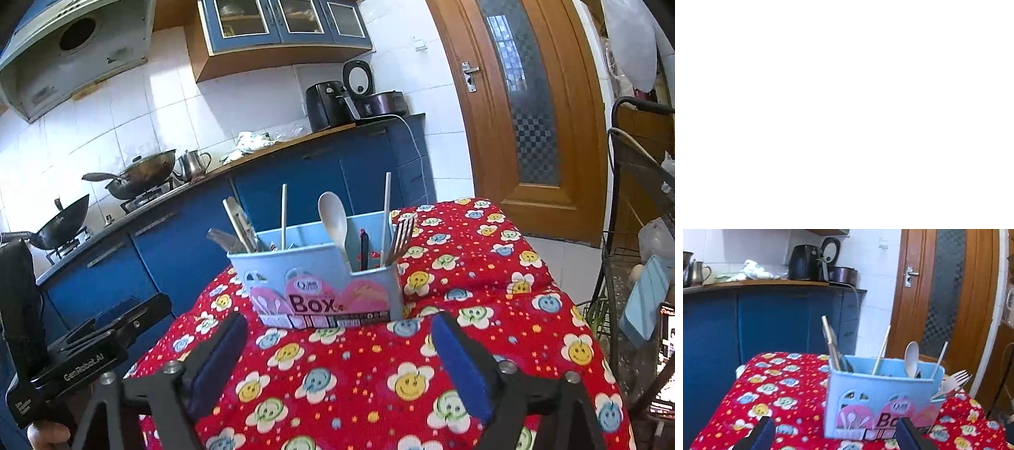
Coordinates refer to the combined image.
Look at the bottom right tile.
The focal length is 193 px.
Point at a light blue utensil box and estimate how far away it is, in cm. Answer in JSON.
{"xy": [882, 401], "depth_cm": 24.8}
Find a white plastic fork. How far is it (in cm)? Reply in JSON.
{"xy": [955, 381], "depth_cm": 26.5}
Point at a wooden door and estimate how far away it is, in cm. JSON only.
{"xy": [944, 295], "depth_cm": 129.0}
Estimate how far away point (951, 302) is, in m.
1.282
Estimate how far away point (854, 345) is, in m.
1.774
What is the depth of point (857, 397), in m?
0.245
